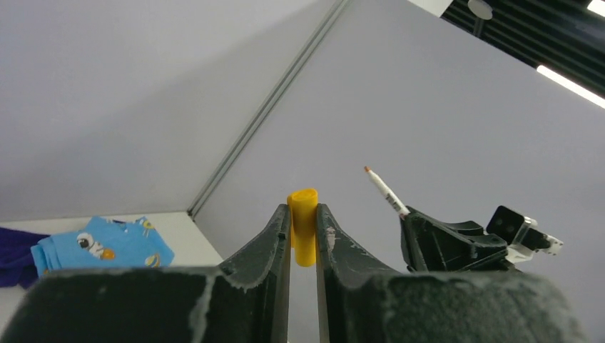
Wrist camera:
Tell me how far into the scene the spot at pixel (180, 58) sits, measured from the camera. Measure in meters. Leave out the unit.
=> 0.67
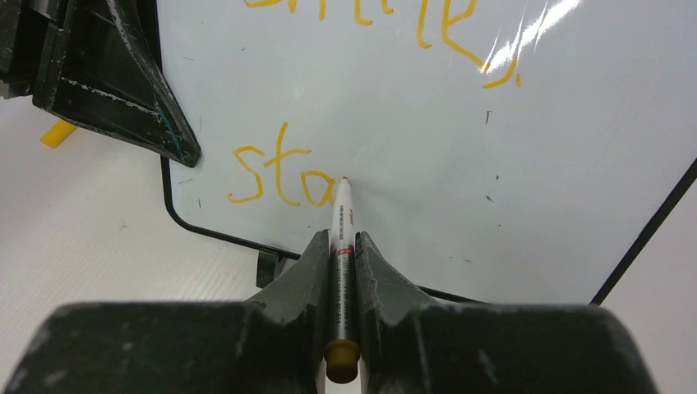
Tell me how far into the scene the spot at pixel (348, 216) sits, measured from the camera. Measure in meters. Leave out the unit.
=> 0.16
